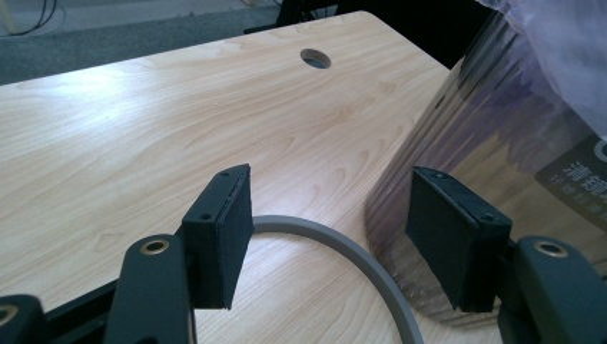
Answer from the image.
* **viewer distance to the spot at pixel (155,306):** 5.1 centimeters
* **est. distance the spot at pixel (162,37) to the spot at pixel (60,88):** 133.1 centimeters
* **the spot at pixel (500,278) to the spot at pixel (182,19) dist:** 183.5 centimeters
* **front-most of the spot at pixel (60,88), the spot at pixel (172,17):** The spot at pixel (60,88)
* **distance from camera to the spot at pixel (182,19):** 158.0 centimeters
* **estimated depth of the spot at pixel (559,232):** 16.0 centimeters
* **the spot at pixel (500,278) range from camera:** 7.0 centimeters
